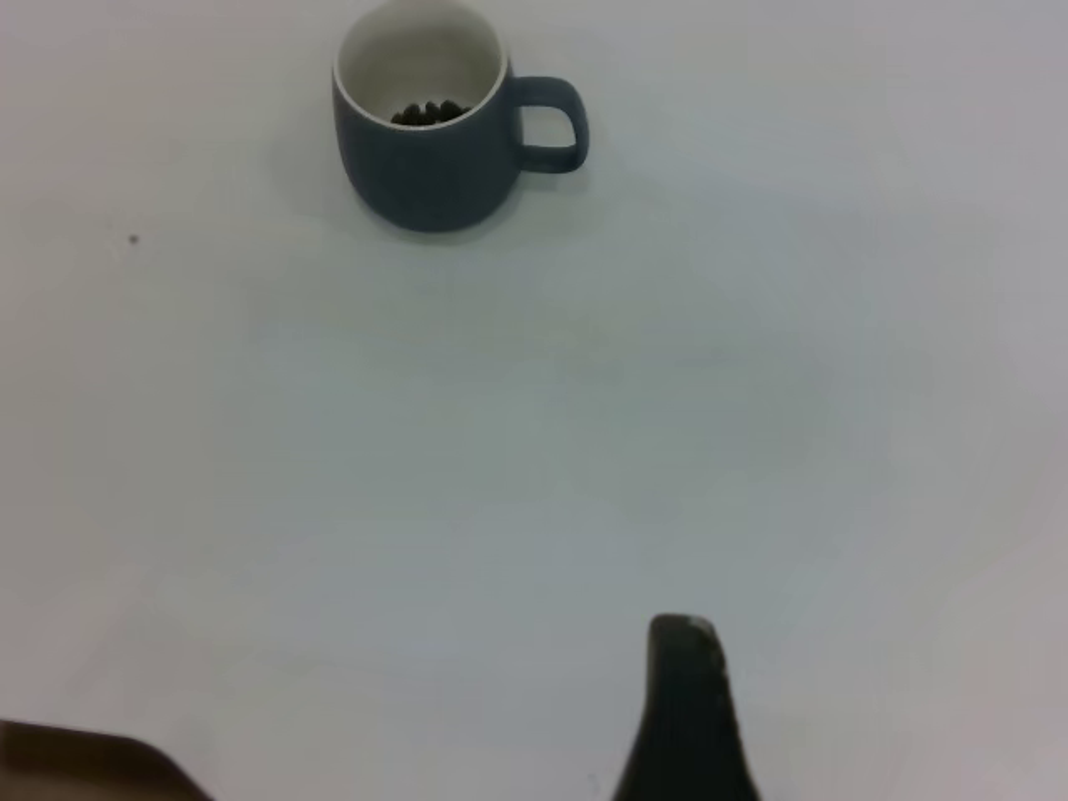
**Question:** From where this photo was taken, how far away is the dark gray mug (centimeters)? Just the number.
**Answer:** 48.5

